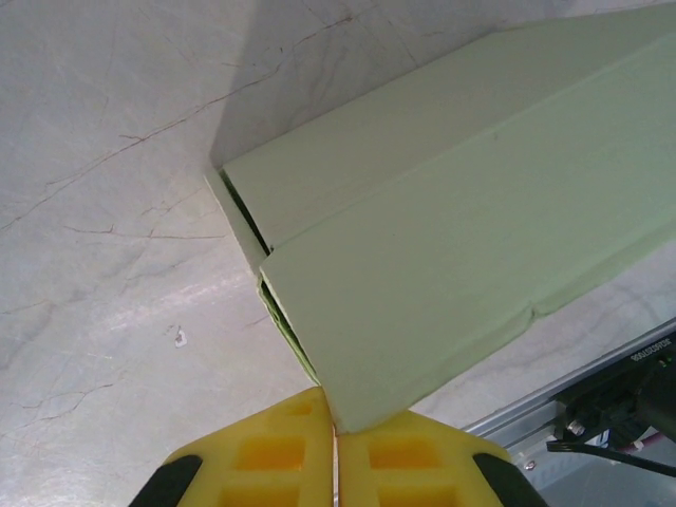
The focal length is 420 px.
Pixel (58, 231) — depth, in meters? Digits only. 0.160
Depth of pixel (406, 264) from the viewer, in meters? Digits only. 0.082
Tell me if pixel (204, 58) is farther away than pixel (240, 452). Yes.
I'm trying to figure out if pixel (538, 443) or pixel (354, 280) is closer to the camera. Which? pixel (354, 280)
